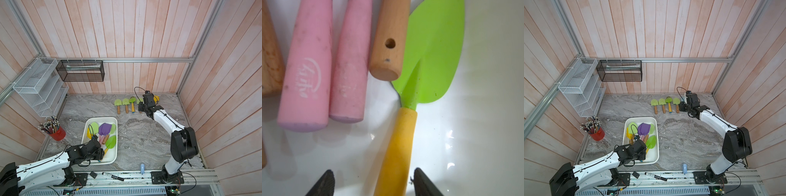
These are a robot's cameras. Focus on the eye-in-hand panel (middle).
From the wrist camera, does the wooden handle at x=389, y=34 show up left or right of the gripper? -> Right, I think.
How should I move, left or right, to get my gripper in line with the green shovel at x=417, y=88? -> That's right.
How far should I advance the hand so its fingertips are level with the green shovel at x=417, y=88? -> About 2 inches along the axis.
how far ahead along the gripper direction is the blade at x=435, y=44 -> Approx. 3 inches.
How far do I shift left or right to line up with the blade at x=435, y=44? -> Maybe 2 inches to the right.
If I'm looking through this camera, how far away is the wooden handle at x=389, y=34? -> Somewhere near 3 inches.
